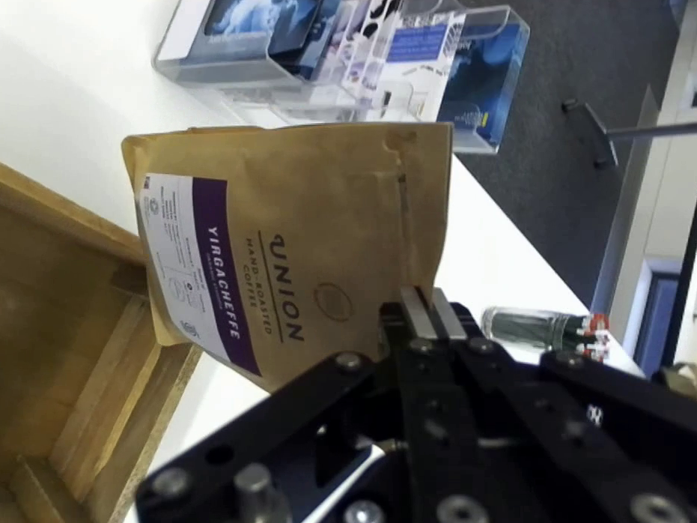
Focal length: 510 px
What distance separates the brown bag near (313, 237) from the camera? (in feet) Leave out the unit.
0.6
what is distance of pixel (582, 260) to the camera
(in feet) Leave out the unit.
9.7
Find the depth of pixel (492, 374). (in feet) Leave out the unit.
0.4
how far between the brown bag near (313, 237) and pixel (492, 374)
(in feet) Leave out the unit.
0.3
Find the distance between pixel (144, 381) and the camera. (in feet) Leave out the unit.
1.3
